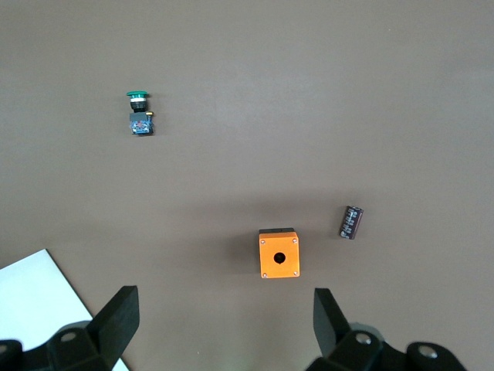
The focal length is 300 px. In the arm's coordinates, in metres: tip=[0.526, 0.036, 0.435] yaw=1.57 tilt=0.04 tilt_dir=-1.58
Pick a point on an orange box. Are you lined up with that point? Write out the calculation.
Orange box: at (279, 243)
Going straight down, the gripper lands at: (249, 191)
Gap right in the picture ~ 0.055 m
Gap up in the picture ~ -0.093 m
Picture right, in the arm's axes = (cos(yaw), sin(yaw)) = (cos(1.57), sin(1.57)) = (0.001, 1.000)
Picture up, in the arm's axes = (-sin(yaw), cos(yaw)) = (-1.000, 0.001)
Move = gap right * picture right + gap up * picture up = 0.055 * (0.001, 1.000) + (-0.093) * (-1.000, 0.001) = (0.093, 0.055) m
Goal = tip + move = (0.526, 0.036) + (0.093, 0.055) = (0.619, 0.091) m
Length of the move = sqrt(0.093**2 + 0.055**2) = 0.108 m
Lined up (within 0.02 m)? 0.108 >= 0.02, so no
